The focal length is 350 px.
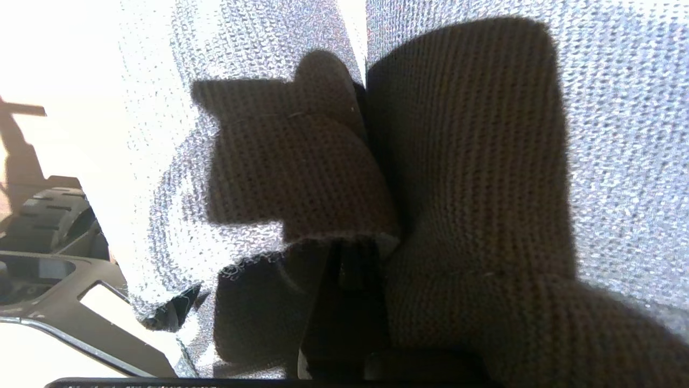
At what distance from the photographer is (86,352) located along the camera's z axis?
23.8 cm

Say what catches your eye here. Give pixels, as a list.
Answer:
- slippers [469, 161]

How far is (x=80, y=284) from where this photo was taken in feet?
0.874

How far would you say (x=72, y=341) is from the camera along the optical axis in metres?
0.235

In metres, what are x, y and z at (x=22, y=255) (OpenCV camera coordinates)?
(-0.272, 0.051, 0.291)

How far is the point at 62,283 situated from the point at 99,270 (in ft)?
0.095

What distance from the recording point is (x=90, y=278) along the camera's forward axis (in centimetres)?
27.6

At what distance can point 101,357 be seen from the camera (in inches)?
9.44

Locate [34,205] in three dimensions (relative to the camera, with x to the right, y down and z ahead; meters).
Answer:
(-0.322, 0.010, 0.358)

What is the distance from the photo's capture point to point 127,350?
0.828 feet

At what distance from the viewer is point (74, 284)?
26.5cm

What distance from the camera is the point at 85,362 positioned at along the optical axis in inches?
9.38

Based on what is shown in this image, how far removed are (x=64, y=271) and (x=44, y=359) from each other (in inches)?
2.93
